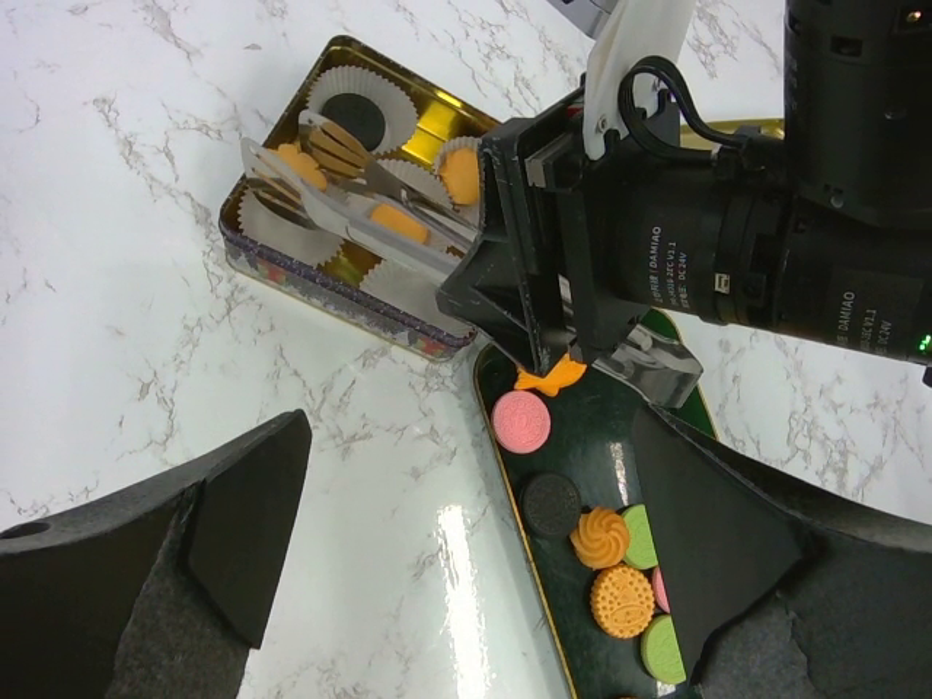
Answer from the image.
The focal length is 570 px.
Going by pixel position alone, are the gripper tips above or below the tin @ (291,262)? below
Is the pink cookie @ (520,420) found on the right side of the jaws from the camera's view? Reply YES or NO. YES
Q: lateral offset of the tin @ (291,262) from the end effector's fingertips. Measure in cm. left: 10.7 centimeters
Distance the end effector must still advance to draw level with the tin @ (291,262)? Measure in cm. approximately 17.8 centimeters
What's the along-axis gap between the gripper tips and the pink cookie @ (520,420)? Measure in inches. approximately 5.5 inches
